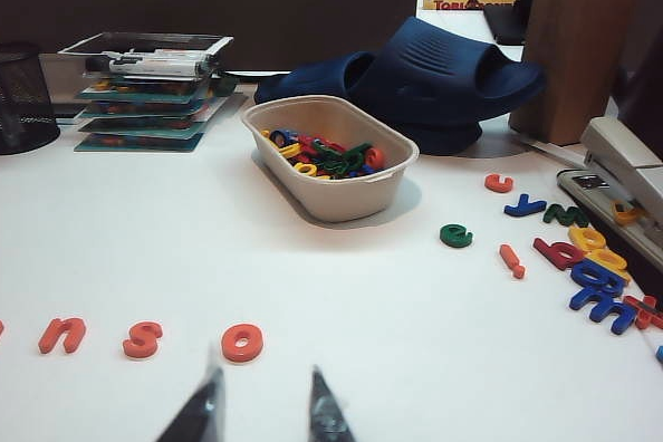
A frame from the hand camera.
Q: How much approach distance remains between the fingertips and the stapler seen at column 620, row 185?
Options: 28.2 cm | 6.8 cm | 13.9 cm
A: 28.2 cm
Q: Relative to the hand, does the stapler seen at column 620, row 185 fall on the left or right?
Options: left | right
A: right
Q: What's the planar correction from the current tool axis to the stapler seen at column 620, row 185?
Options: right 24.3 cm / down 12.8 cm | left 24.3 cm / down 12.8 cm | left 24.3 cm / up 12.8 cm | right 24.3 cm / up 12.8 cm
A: right 24.3 cm / down 12.8 cm
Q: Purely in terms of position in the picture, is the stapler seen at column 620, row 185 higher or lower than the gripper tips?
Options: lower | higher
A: higher
